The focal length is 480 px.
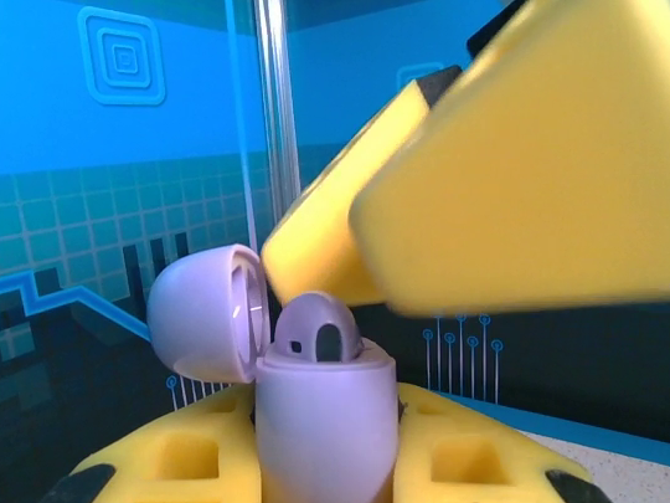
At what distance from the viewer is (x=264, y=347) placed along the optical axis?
79 mm

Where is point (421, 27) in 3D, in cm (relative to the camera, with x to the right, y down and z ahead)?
(12.4, -32.2, 68.7)

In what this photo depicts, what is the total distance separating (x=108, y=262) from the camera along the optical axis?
23.81 inches

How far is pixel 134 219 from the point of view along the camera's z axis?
63.4 cm

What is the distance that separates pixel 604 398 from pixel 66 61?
2.666ft

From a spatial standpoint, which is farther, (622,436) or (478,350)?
(478,350)

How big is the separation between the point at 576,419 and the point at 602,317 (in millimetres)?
158

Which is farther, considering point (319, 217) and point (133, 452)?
point (319, 217)

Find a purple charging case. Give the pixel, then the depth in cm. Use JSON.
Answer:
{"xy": [321, 439], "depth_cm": 6.0}

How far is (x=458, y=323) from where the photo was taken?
76.2cm

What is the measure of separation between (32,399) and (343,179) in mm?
578

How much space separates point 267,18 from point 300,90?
0.129 m

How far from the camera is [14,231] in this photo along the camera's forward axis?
0.510 meters

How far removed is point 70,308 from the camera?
567 mm

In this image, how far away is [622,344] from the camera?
644mm

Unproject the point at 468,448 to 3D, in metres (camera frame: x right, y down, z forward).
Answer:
(0.019, 0.028, 0.070)

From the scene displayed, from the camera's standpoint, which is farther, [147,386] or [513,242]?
[147,386]

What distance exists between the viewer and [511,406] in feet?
2.447
